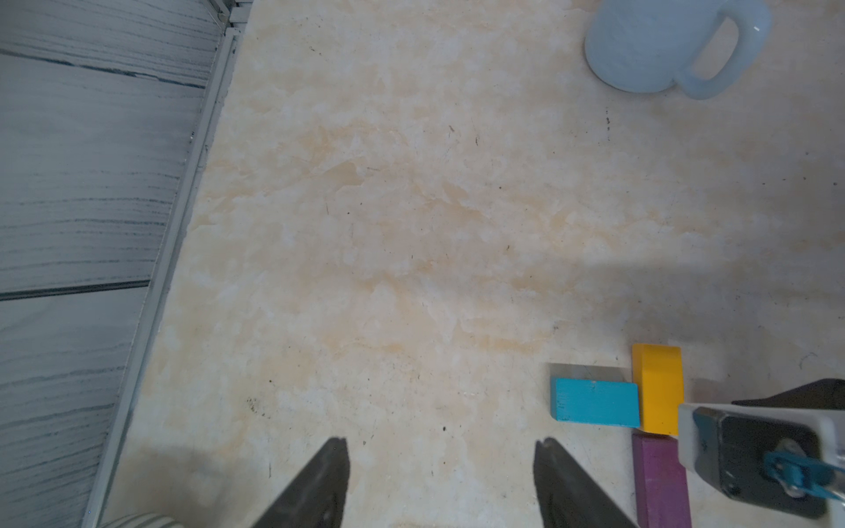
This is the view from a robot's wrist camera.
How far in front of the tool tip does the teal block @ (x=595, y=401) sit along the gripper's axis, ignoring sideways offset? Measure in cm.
9.5
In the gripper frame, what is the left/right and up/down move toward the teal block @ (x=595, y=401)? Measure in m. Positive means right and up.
0.122, -0.089
